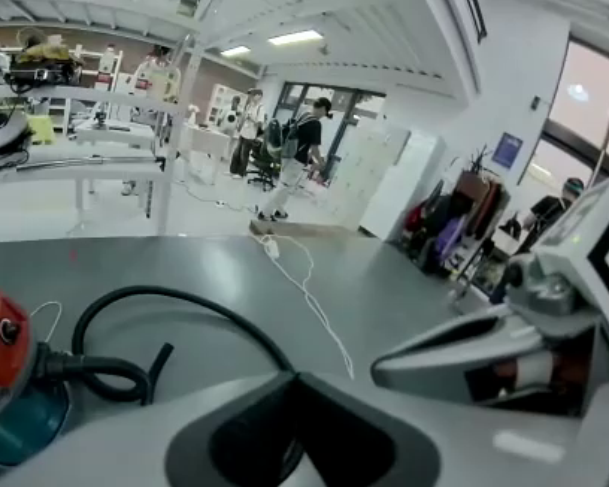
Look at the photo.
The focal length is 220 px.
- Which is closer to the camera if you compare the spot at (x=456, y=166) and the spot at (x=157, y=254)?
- the spot at (x=157, y=254)
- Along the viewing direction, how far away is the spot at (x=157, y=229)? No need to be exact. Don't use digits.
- one hundred twenty centimetres
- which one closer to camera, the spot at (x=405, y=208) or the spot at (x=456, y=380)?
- the spot at (x=456, y=380)
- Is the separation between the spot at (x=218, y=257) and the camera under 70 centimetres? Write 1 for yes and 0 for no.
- 0
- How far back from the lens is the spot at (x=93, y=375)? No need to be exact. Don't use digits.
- forty-four centimetres
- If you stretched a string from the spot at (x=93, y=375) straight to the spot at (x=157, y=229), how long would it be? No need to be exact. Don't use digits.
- ninety-three centimetres
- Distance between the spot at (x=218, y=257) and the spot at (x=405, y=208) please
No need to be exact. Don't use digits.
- two hundred fifty-five centimetres
